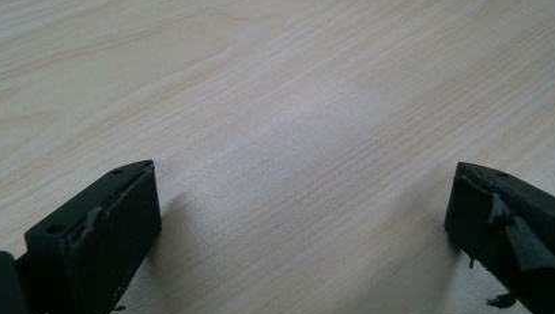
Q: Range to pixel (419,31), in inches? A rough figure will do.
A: 5 in
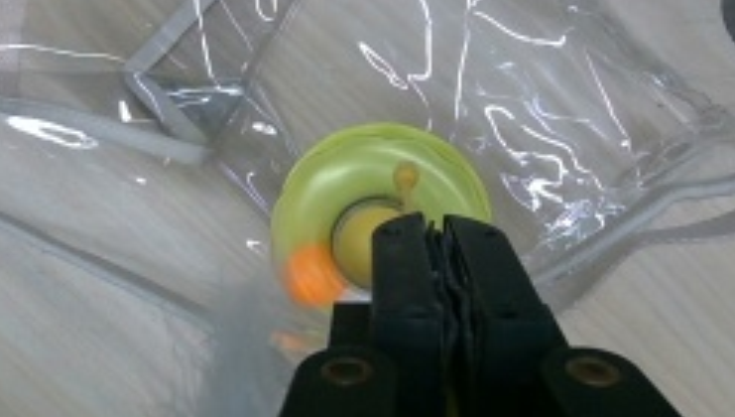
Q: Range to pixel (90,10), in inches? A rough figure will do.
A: 13 in
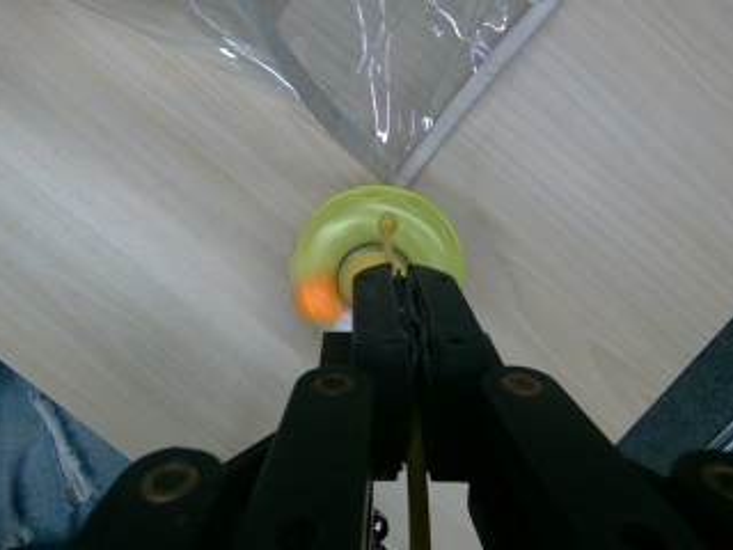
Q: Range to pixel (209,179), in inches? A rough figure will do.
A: 12 in
